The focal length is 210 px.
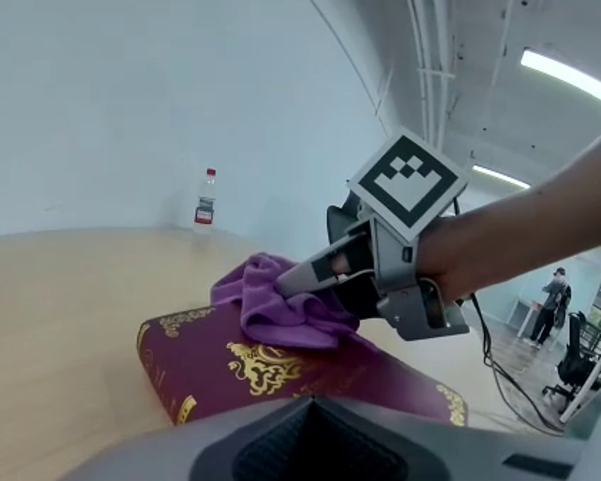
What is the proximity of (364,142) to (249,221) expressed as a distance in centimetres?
154.2

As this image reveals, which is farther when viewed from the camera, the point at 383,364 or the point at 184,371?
the point at 383,364

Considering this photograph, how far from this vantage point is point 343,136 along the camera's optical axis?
1.699m

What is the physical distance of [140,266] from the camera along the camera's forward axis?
362 mm

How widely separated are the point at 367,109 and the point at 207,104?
1640 mm

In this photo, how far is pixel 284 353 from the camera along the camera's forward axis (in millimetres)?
143

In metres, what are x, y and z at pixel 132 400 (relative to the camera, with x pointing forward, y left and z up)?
(0.107, 0.128, -0.110)

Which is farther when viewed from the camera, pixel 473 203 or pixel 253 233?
pixel 473 203

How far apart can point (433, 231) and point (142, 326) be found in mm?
243

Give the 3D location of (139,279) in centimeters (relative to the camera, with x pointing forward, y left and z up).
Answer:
(30.7, 26.8, -5.3)

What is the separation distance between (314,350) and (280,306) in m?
0.053

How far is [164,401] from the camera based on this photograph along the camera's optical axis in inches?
3.75

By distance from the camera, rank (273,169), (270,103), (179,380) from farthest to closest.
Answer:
(273,169), (270,103), (179,380)

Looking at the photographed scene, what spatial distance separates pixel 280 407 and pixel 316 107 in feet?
5.141

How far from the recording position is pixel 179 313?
0.162m

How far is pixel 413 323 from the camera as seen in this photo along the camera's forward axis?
0.156m

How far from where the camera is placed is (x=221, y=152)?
35.97 inches

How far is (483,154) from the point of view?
375.6 centimetres

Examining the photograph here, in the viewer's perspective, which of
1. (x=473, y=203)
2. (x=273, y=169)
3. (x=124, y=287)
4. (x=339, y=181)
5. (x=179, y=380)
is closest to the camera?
(x=179, y=380)

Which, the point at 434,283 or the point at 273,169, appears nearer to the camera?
the point at 434,283

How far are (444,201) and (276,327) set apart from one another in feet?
0.531

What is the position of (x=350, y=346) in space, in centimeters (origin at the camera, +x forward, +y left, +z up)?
(17.1, -4.5, -9.2)

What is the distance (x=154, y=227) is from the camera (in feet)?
2.395
